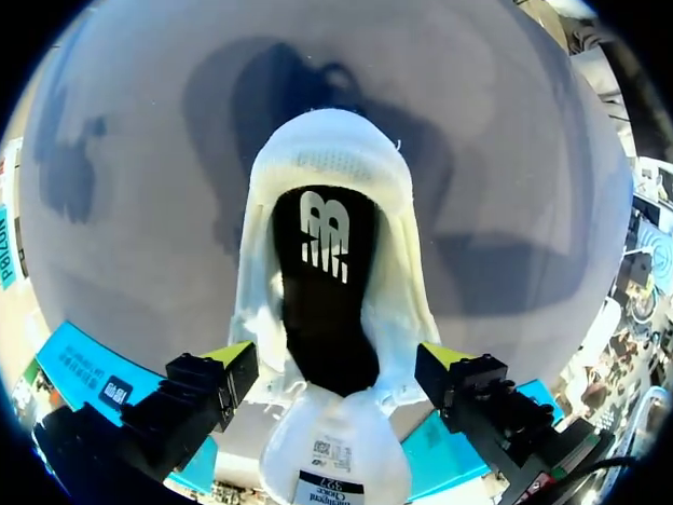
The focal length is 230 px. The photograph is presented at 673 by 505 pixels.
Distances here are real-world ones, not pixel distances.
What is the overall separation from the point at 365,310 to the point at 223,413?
0.11 meters

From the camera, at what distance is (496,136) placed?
153 mm

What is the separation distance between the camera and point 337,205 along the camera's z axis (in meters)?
0.13

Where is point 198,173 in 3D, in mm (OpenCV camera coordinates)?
(-110, -65, 152)

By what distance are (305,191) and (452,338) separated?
0.23 meters

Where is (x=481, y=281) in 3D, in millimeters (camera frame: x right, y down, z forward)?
(154, 29, 206)

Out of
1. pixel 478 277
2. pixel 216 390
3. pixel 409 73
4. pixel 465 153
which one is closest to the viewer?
pixel 216 390

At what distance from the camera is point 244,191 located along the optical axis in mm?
161

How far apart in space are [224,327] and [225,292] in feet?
0.14

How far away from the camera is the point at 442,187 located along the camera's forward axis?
0.556 feet

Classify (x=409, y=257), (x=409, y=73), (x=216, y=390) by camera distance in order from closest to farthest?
1. (x=216, y=390)
2. (x=409, y=257)
3. (x=409, y=73)

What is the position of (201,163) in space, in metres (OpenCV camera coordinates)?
(-0.108, -0.072, 0.149)

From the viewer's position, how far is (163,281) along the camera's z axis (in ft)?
0.60

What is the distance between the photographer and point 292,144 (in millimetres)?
64

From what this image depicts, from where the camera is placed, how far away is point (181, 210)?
161 mm

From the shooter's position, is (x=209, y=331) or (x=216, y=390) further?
(x=209, y=331)

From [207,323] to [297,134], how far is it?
0.21 m

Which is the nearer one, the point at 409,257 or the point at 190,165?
the point at 409,257

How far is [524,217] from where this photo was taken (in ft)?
0.60

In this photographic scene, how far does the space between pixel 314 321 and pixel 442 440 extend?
1.054ft

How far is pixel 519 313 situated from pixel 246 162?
14.33 inches

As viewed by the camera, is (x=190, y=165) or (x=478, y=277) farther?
(x=478, y=277)

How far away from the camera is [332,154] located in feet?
0.20
